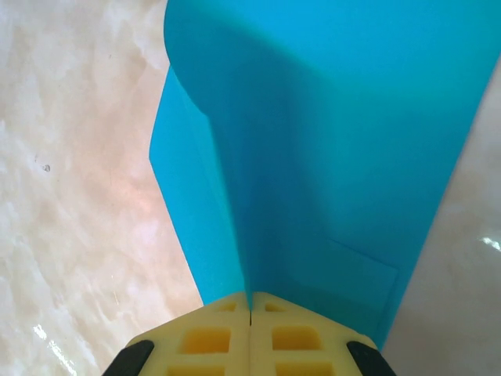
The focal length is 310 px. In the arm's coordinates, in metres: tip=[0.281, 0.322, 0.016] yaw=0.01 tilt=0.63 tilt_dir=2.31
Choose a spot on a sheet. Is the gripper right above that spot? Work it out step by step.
Sheet: at (329, 157)
Spot straight below the gripper: (262, 299)
Gap right in the picture: about 0.022 m
Gap up in the picture: about 0.045 m
Picture right, in the arm's axes = (cos(yaw), sin(yaw)) = (cos(0.01), sin(0.01)) = (1.000, 0.010)
Picture up, in the arm's axes = (-sin(yaw), cos(yaw)) = (-0.010, 1.000)
Move = gap right * picture right + gap up * picture up = 0.022 * (1.000, 0.010) + 0.045 * (-0.010, 1.000) = (0.022, 0.045) m
Goal = tip + move = (0.281, 0.322) + (0.022, 0.045) = (0.303, 0.367) m
Length of the move = sqrt(0.022^2 + 0.045^2) = 0.050 m
Lined up (within 0.02 m)? 0.050 >= 0.02, so no
